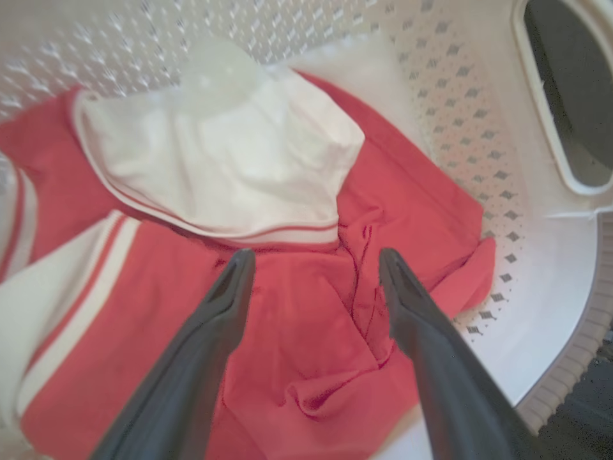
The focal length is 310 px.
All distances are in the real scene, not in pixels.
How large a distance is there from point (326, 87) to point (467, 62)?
7.7 centimetres

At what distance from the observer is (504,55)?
0.14 metres

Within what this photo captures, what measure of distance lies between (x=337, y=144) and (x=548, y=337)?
15.1 cm

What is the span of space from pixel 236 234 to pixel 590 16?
0.19 metres

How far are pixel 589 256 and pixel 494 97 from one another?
0.10m

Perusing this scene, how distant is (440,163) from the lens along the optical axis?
0.20m

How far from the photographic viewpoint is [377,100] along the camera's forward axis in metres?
0.19

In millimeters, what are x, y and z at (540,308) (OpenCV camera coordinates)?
(129, 43, 163)

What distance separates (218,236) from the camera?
0.18 metres

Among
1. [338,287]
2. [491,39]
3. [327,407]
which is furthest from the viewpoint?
[338,287]

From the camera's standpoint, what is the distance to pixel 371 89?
189 millimetres

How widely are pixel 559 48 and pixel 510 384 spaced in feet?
0.88

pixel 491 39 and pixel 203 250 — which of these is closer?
pixel 491 39

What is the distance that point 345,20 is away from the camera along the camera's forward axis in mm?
158

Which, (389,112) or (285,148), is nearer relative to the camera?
(285,148)

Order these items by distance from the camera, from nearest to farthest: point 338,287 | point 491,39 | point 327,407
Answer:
point 491,39
point 327,407
point 338,287

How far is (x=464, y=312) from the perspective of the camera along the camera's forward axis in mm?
195

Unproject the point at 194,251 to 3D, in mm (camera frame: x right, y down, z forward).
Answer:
(-62, 12, 178)

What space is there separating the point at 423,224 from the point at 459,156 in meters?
0.05

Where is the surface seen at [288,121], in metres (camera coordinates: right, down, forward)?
(-0.010, -0.060, 0.170)

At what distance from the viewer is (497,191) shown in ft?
0.59

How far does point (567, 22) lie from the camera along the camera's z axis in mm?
214

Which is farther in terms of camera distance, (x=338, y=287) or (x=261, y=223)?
(x=338, y=287)
